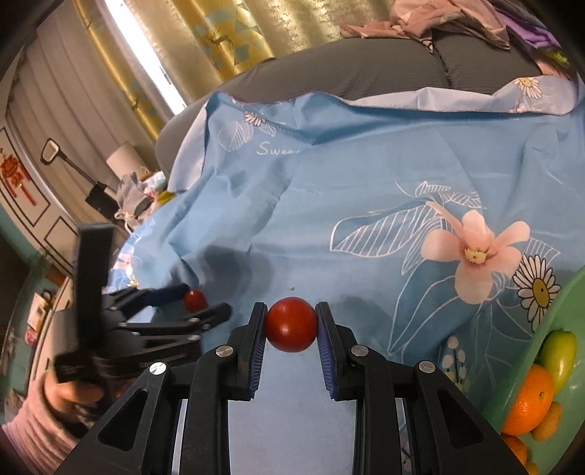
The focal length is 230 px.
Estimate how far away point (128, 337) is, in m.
0.123
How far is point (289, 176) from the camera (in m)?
0.337
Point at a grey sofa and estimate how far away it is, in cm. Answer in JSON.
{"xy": [365, 69], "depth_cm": 30.1}
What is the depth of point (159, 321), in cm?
21.8
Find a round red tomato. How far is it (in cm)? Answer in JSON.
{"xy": [291, 323], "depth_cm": 10.4}
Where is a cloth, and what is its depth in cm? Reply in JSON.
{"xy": [365, 190], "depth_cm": 24.5}
